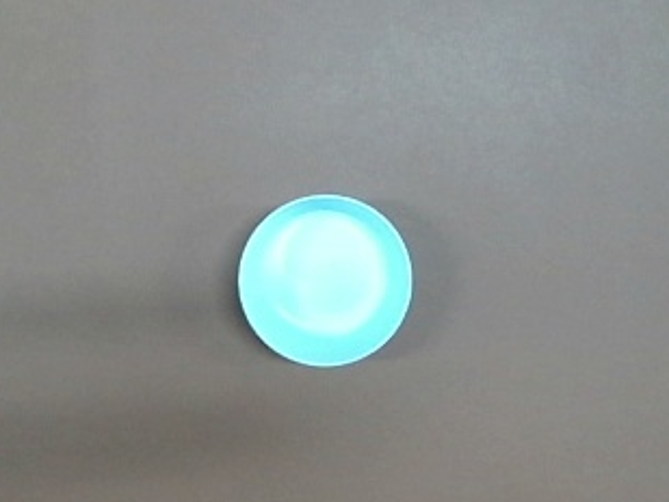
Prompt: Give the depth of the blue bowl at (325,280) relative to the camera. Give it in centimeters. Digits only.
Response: 59.9

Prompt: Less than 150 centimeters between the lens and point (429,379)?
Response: yes

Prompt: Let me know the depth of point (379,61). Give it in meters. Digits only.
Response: 0.598

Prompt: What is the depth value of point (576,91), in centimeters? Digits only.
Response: 60.2

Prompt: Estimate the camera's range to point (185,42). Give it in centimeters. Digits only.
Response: 59.5

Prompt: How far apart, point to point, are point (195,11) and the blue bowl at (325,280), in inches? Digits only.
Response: 8.2

